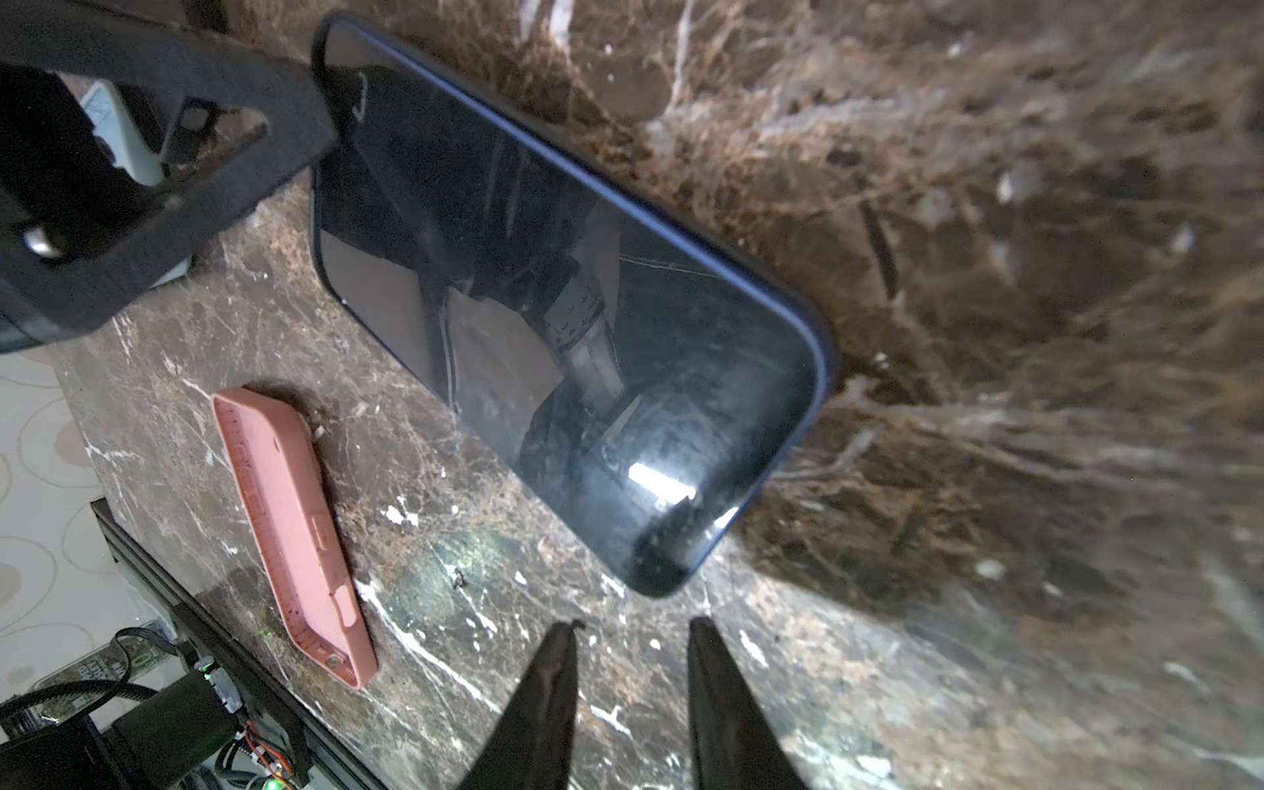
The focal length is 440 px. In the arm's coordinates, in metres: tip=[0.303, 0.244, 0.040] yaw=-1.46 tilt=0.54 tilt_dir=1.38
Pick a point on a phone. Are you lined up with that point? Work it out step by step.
Phone: at (547, 308)
Spot straight below the gripper: (653, 603)
Offset right in the image ≈ -0.025 m
Offset up in the image ≈ 0.064 m
Image right, in the arm's axes = (cos(yaw), sin(yaw)) = (cos(-1.46), sin(-1.46)) = (0.111, -0.994)
Image up, in the arm's axes = (-sin(yaw), cos(yaw)) = (0.994, 0.111)
Move = offset right × image right + offset up × image up = -0.025 × (0.111, -0.994) + 0.064 × (0.994, 0.111) = (0.061, 0.032) m
New position = tip + move = (0.303, 0.244) + (0.061, 0.032) = (0.364, 0.276) m
Distance to move = √(0.061² + 0.032²) = 0.069 m
Lined up (within 0.02 m)? 0.069 ≥ 0.02, so no
